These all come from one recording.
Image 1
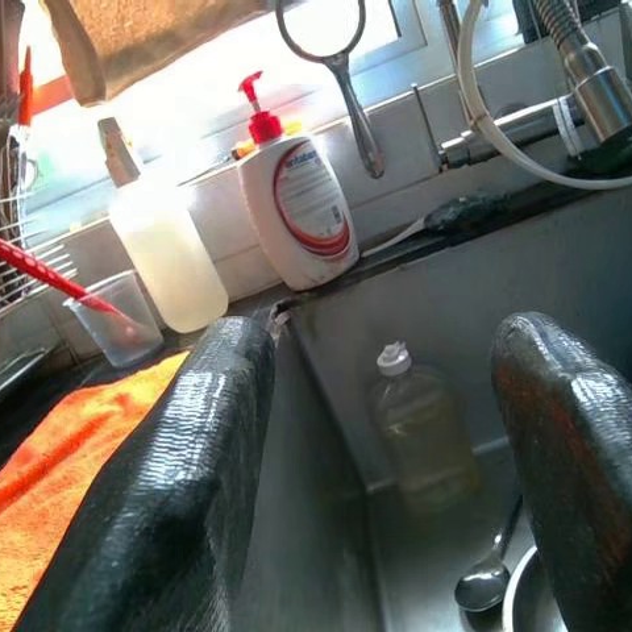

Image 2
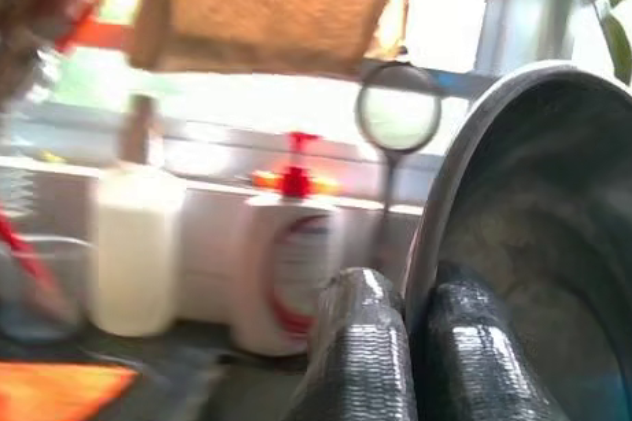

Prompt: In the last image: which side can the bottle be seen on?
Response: Left

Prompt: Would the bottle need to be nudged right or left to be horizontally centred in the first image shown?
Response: Left

